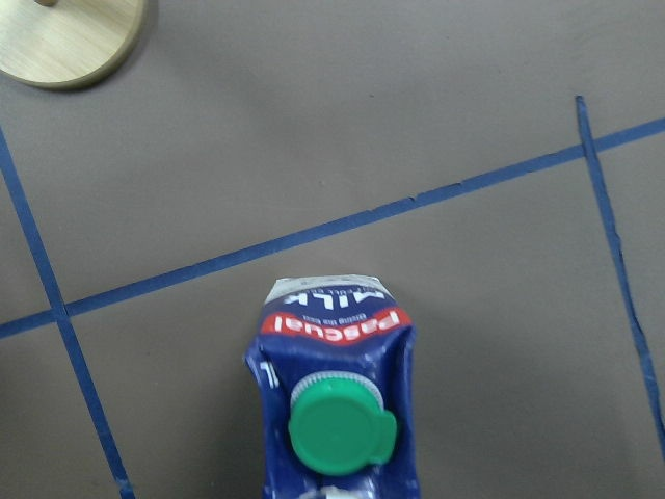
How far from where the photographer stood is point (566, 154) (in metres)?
0.349

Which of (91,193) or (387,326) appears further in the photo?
(91,193)

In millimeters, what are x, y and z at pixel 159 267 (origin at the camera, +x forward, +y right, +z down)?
(342, -123, 11)

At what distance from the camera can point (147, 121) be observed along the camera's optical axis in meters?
0.335

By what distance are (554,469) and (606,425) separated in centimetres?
5.1

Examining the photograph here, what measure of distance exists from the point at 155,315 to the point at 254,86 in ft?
0.576

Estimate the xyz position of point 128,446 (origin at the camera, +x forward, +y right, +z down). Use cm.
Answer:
(35.1, -14.9, 14.1)

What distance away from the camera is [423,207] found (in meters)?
0.347

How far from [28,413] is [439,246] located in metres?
0.319

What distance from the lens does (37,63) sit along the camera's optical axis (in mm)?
320

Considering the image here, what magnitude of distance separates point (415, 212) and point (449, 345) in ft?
0.332

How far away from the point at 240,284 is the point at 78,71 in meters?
0.179

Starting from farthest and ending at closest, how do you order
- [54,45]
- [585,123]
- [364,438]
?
1. [585,123]
2. [54,45]
3. [364,438]

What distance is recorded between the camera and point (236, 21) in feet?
1.090

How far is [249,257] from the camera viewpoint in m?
0.345

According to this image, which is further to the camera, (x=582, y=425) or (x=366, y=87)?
(x=582, y=425)

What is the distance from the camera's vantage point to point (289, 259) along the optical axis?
34.6cm

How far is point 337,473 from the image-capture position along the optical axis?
161mm

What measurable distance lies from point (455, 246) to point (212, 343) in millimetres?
189

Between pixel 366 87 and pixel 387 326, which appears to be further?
pixel 366 87

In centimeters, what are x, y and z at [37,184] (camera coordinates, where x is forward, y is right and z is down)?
(33.5, -20.5, -4.7)

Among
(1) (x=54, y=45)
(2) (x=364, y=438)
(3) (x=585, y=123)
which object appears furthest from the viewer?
(3) (x=585, y=123)

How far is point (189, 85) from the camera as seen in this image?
334 mm
